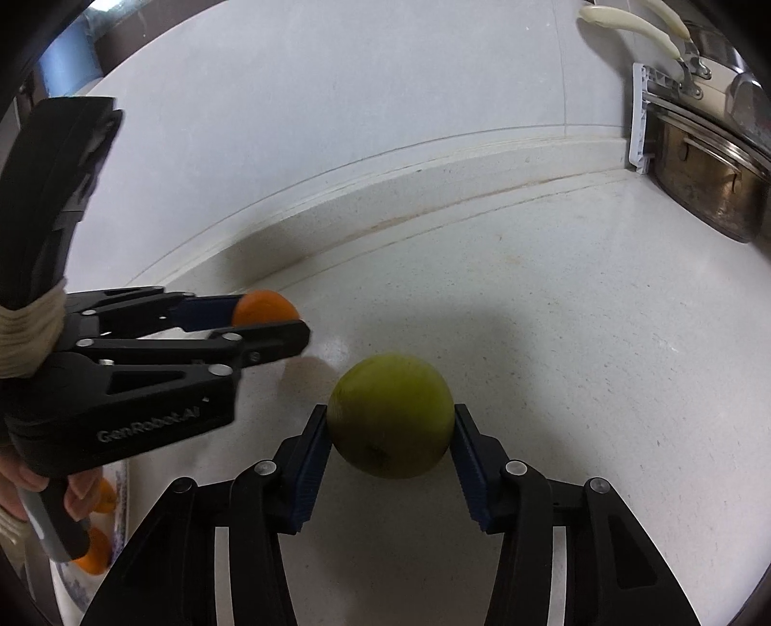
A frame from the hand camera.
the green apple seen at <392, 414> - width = 4.6 centimeters
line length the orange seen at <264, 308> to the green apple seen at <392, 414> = 9.7 centimeters
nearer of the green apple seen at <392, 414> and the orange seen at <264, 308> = the green apple
